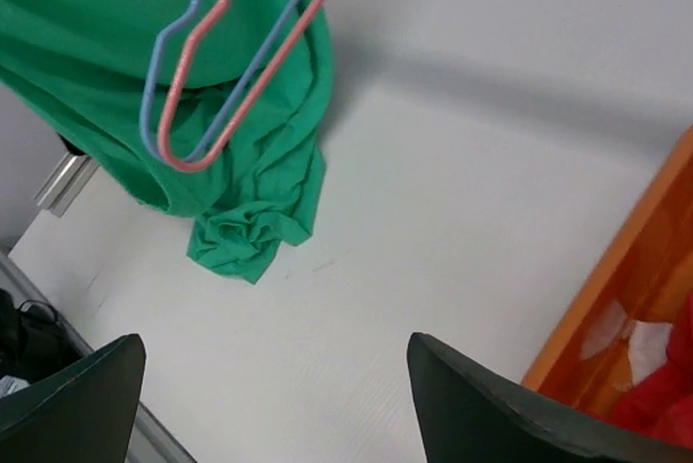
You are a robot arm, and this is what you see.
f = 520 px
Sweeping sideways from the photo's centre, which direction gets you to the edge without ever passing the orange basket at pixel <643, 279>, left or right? Left
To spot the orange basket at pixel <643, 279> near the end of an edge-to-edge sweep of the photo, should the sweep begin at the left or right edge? Left
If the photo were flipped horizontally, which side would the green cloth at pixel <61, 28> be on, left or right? Right
